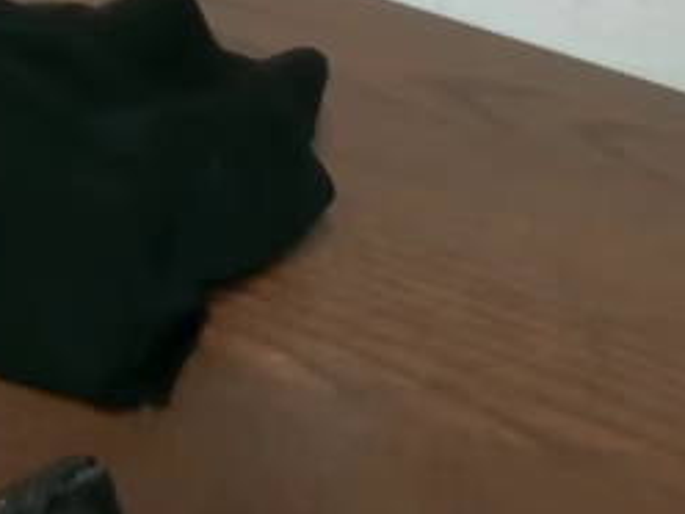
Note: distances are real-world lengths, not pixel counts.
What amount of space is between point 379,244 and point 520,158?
0.12 meters

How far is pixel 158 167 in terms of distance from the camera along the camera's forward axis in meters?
0.34

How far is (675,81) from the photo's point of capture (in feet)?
1.91

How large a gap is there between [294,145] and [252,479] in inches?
5.88

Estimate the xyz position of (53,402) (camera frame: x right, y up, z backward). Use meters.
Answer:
(-0.085, -0.043, -0.305)

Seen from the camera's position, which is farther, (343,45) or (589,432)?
(343,45)

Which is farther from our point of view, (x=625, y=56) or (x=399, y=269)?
(x=625, y=56)

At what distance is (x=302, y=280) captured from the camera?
36.8 centimetres

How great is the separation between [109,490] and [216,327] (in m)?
0.24

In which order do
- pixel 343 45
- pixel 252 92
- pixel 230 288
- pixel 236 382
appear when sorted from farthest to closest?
pixel 343 45 → pixel 252 92 → pixel 230 288 → pixel 236 382

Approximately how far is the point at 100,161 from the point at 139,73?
5.6cm

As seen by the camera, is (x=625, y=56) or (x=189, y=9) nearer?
(x=189, y=9)

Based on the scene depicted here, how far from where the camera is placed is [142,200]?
0.33m

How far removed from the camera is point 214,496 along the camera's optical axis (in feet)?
0.94

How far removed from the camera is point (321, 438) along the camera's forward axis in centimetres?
30.9

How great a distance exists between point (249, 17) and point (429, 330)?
26.2 cm

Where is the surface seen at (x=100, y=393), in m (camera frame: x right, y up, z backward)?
(-0.071, -0.041, -0.300)

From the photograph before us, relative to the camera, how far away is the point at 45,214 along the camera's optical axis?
32.3 centimetres

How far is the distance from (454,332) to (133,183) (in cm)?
13.0

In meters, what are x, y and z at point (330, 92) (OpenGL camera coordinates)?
(-0.005, 0.088, -0.486)

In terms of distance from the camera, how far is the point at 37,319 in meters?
0.31

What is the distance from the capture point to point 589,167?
47.8cm

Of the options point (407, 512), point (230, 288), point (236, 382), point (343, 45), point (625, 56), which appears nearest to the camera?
point (407, 512)
